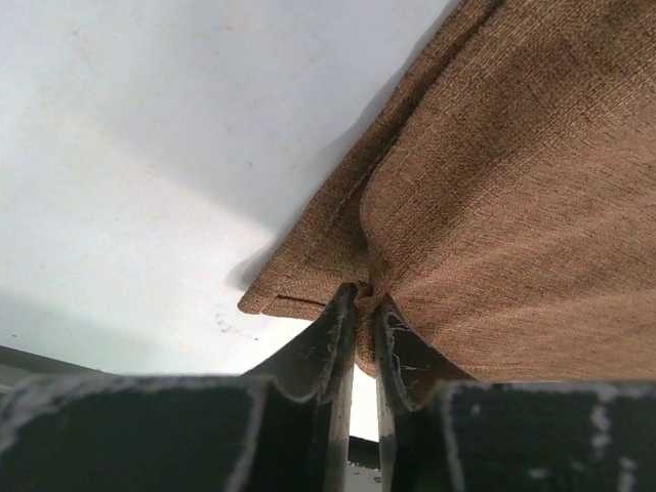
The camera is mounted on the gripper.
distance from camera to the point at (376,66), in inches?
It's about 4.3 inches away.

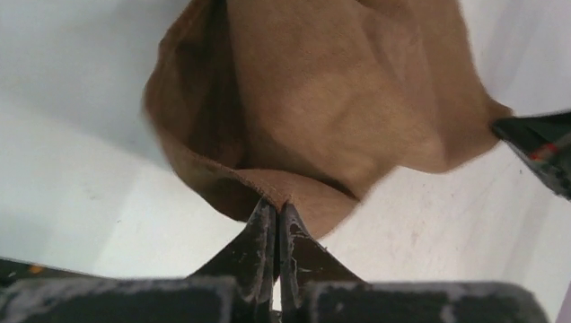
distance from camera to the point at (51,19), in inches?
It's about 7.6 inches away.

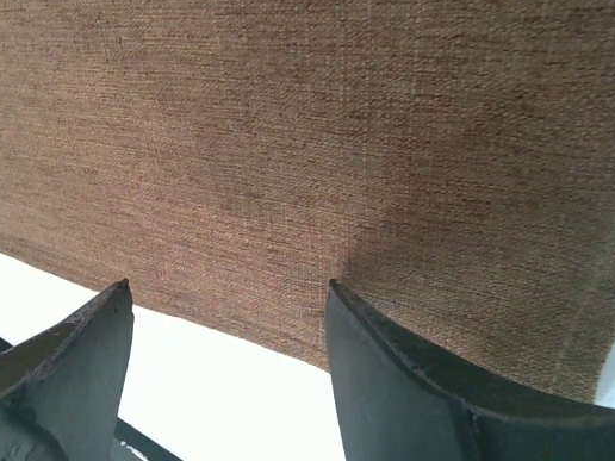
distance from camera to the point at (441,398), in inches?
It's about 2.9 inches away.

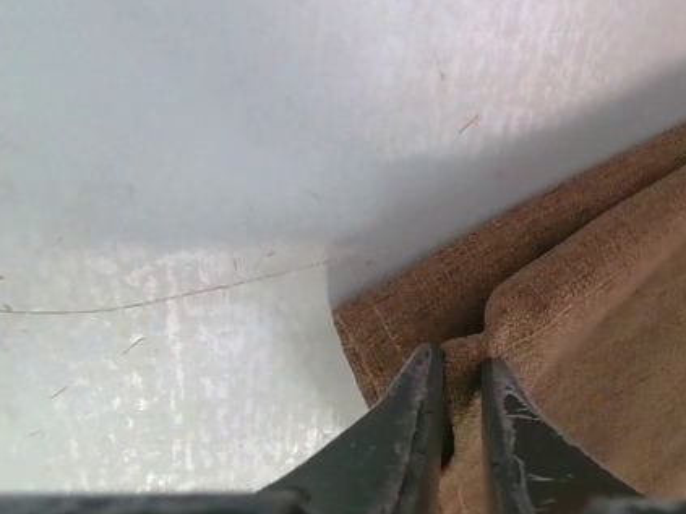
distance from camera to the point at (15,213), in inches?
It's about 5.1 inches away.

